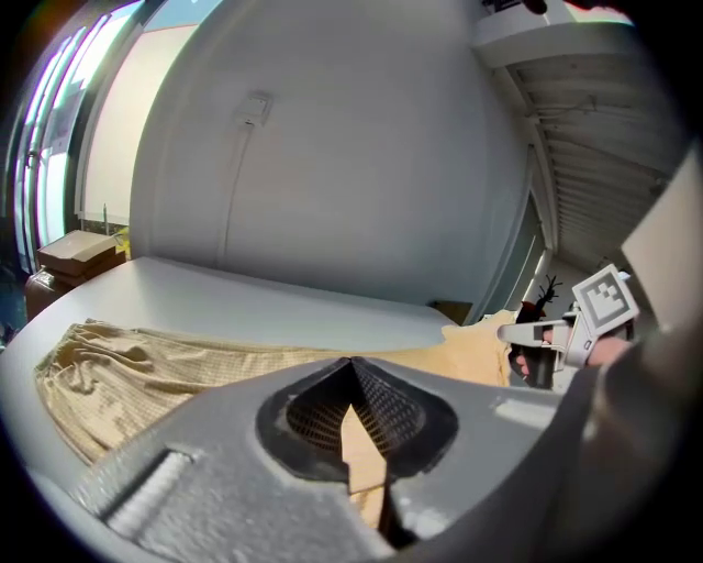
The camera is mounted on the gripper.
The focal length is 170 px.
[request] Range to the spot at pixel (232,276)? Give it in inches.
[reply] 17.3 inches
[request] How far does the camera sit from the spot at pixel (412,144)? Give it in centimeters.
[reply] 53.3 centimeters
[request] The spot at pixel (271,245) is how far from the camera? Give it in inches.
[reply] 20.3 inches
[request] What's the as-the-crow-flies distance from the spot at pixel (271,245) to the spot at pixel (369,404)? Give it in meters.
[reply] 0.544 meters
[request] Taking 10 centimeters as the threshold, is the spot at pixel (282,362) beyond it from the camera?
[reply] yes
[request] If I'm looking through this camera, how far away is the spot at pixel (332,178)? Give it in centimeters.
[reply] 50.0 centimeters
